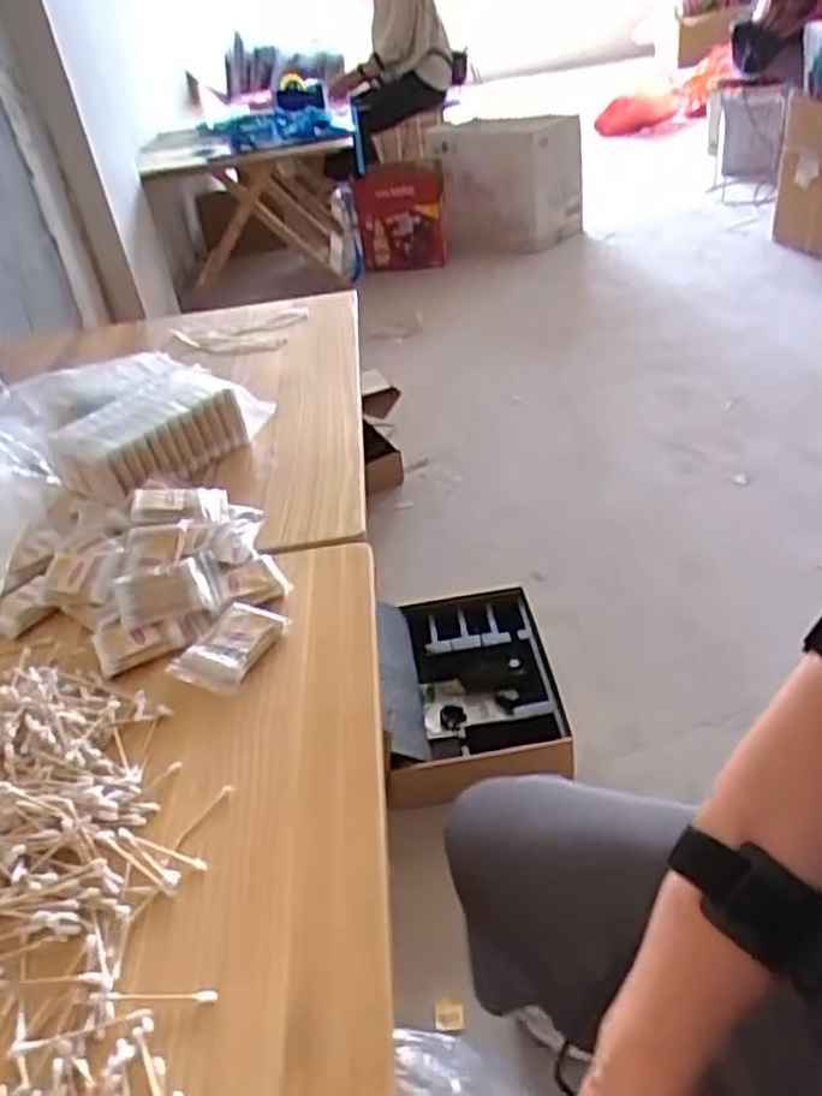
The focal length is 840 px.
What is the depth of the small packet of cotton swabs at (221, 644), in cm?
71.8
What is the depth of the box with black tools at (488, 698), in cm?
130.0
